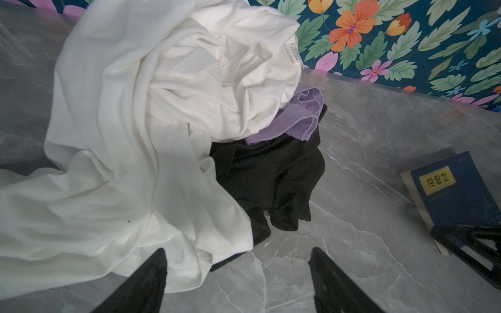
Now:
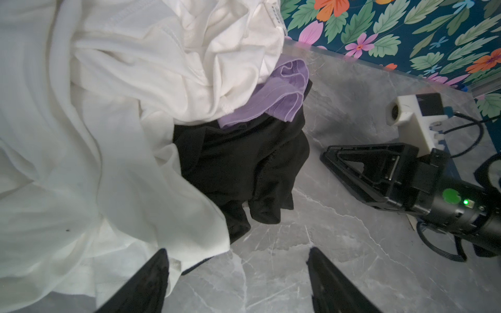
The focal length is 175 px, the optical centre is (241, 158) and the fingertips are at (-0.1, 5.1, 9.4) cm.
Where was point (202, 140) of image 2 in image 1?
[233, 154]
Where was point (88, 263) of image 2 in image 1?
[137, 252]
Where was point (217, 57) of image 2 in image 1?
[247, 90]
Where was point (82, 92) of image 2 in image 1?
[151, 118]
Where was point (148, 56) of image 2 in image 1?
[197, 92]
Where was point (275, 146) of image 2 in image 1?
[293, 161]
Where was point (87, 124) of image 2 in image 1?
[152, 140]
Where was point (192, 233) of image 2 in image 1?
[222, 229]
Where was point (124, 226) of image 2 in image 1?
[172, 219]
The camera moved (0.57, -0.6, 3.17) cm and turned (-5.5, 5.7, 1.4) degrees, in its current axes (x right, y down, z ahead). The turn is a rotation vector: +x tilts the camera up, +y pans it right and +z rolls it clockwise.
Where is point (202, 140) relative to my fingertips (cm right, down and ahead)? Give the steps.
Same point in image 1: (233, 154)
Lens distortion: small
Without the rotation = (233, 154) rotated by (5.5, -5.7, -1.4) degrees = (215, 137)
Parallax in x = 215 − 202 = 13 px
Pixels from centre = 215 − 241 = -26 px
Depth = (focal length × move right − pixels from centre × move ahead) / parallax = (175 × 0.57 − (-26) × 3.17) / 13 = (99.75 − (-82.42)) / 13 = 182.17 / 13 = 14.0 cm
Right of the camera = (x − centre x) × depth / focal length = (202 − 241) × 14.0 / 175 = -3.1 cm
Down from the camera = (y − centre y) × depth / focal length = (140 − 158) × 14.0 / 175 = -1.4 cm
From the fingertips = (right, down, depth) − fingertips = (-3.1, -1.4, 14.0) − (-0.1, 5.1, 9.4) = (-3.0, -6.5, 4.6) cm
Between the fingers? no
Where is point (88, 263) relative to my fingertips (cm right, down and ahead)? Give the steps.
Same point in image 1: (137, 252)
Lens distortion: small
Without the rotation = (137, 252) rotated by (5.5, -5.7, -1.4) degrees = (120, 239)
Parallax in x = 120 − 88 = 32 px
Pixels from centre = 120 − 241 = -121 px
Depth = (focal length × move right − pixels from centre × move ahead) / parallax = (175 × 0.57 − (-121) × 3.17) / 32 = (99.75 − (-383.57)) / 32 = 483.32 / 32 = 15.1 cm
Right of the camera ≈ -13.2 cm
Down from the camera ≈ 8.5 cm
From the fingertips = (right, down, depth) − fingertips = (-13.2, 8.5, 15.1) − (-0.1, 5.1, 9.4) = (-13.1, 3.4, 5.7) cm
Between the fingers? no
